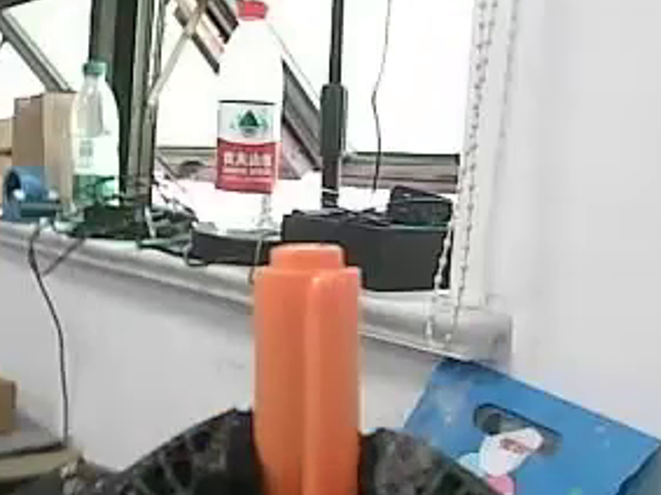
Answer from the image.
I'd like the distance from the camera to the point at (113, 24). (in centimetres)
Somewhere near 188 centimetres.
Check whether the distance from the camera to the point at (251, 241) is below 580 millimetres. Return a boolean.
false
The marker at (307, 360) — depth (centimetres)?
Somewhere near 13 centimetres.
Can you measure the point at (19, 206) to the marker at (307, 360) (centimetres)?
My estimate is 159 centimetres.
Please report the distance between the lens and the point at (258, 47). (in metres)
I'd say 1.12 metres.
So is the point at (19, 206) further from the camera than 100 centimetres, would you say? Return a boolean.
true
